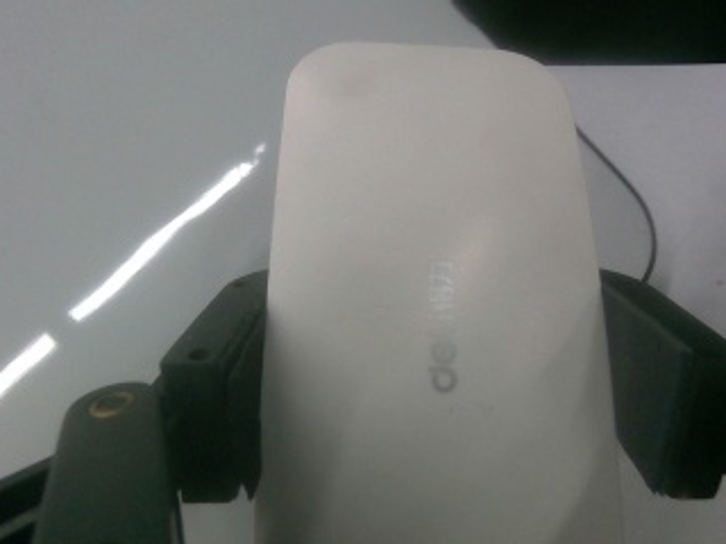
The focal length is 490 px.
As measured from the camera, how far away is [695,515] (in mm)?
171

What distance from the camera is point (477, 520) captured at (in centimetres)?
7.3

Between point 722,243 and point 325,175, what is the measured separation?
252 mm

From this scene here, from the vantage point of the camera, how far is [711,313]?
0.732ft

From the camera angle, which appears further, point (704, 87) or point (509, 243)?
point (704, 87)

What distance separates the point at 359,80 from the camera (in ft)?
0.317

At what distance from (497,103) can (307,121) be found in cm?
3.7

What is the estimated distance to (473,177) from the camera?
0.088 meters

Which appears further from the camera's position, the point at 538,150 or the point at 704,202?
the point at 704,202

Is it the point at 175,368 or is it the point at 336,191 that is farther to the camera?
the point at 336,191

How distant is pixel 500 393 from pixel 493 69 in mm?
63

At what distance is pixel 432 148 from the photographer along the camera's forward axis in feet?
0.296

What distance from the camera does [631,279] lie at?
8.6 centimetres

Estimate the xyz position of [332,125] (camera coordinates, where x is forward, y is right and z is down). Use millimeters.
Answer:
(93, -6, -27)

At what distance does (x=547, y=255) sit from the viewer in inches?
3.31

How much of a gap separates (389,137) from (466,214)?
0.068 feet

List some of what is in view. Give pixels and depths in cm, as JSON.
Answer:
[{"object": "eraser", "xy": [425, 282], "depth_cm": 8.2}]

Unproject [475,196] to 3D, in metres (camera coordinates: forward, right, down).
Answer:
(0.087, 0.020, -0.014)
